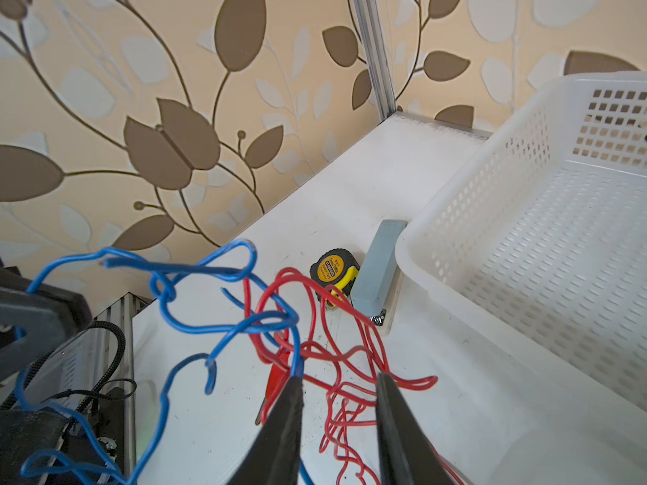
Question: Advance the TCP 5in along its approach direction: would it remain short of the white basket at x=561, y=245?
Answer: Yes.

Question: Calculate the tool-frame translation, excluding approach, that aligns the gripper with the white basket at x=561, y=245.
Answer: 10.5in right; 2.6in down.

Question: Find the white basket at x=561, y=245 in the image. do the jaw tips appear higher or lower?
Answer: Lower.

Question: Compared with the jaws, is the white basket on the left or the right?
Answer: right

